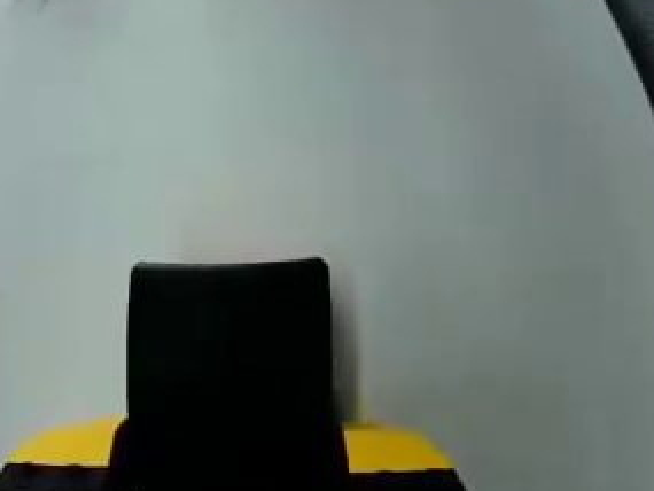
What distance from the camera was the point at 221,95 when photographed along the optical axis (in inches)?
6.28

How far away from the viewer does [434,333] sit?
0.143m

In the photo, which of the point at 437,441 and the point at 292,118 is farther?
the point at 292,118

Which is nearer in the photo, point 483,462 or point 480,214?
point 483,462

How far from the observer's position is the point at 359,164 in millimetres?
156

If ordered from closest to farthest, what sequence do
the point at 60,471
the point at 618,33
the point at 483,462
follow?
the point at 60,471
the point at 483,462
the point at 618,33

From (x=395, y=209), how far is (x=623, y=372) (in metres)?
0.101

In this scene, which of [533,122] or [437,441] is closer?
[437,441]

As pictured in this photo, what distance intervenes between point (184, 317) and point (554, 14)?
7.62 inches

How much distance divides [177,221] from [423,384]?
0.296ft

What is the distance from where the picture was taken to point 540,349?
14.3 cm

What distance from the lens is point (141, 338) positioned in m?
0.102

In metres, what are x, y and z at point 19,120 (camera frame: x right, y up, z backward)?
(-0.115, 0.046, -0.153)

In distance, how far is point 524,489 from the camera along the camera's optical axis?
5.17 inches

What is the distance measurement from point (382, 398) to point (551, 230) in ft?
0.258

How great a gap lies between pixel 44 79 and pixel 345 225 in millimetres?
129

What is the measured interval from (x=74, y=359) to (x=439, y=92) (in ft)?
0.497

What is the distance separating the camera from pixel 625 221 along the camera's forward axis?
0.158 meters

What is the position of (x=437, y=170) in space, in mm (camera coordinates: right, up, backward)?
(37, 24, -157)

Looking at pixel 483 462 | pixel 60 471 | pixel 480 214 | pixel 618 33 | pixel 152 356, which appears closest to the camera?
pixel 60 471

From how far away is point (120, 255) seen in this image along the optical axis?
14.2 centimetres

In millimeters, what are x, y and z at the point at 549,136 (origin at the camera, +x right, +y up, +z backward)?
(84, 37, -164)

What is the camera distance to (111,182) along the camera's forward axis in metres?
0.148
